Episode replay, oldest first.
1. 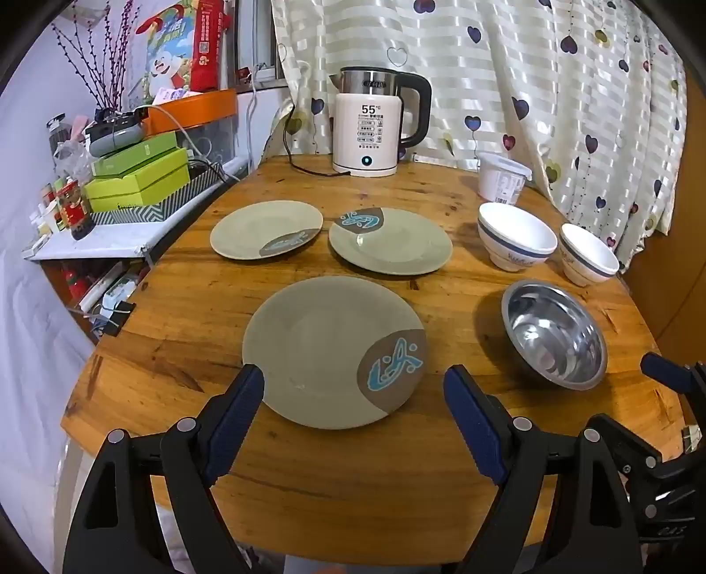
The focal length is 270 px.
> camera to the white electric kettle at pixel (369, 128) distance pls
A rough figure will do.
18 inches
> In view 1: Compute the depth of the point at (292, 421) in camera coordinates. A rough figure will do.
7 inches
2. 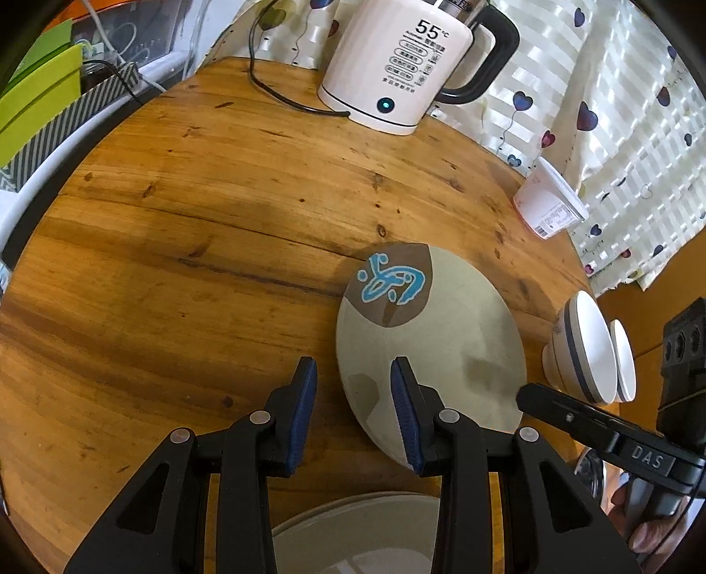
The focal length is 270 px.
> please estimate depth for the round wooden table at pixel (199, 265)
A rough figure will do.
5 inches
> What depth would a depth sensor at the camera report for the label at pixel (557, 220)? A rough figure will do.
12 inches
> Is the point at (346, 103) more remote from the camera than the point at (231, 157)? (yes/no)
yes
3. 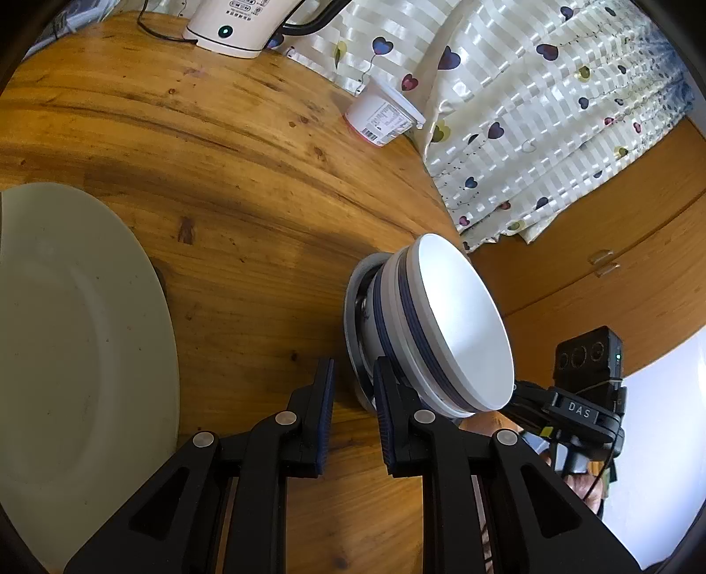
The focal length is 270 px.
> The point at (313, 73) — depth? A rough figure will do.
16 inches
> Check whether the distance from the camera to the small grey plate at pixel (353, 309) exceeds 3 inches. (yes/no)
yes
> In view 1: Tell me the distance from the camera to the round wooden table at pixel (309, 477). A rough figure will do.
6 inches
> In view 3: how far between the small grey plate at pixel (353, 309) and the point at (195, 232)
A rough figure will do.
4 inches
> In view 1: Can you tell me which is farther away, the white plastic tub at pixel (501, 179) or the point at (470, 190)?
the point at (470, 190)
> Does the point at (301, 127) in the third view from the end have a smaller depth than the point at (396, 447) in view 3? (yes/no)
no
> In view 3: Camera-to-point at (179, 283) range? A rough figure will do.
5 inches
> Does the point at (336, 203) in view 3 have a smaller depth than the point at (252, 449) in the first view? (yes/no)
no
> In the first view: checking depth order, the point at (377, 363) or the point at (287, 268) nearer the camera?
the point at (377, 363)
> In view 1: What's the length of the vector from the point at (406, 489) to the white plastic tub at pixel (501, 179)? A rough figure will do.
21 inches
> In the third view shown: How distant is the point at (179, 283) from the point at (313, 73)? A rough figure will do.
21 inches
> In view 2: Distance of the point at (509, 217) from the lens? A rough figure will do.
13 inches
